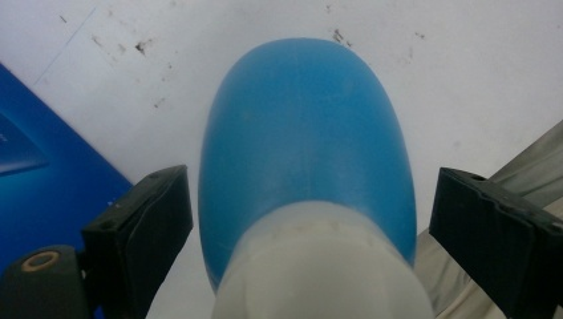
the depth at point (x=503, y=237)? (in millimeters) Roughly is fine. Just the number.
71

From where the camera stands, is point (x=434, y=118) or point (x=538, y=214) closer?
point (x=538, y=214)

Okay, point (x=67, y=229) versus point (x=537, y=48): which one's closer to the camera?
point (x=67, y=229)

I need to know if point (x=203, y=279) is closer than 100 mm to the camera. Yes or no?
no

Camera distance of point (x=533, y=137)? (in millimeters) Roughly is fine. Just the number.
223

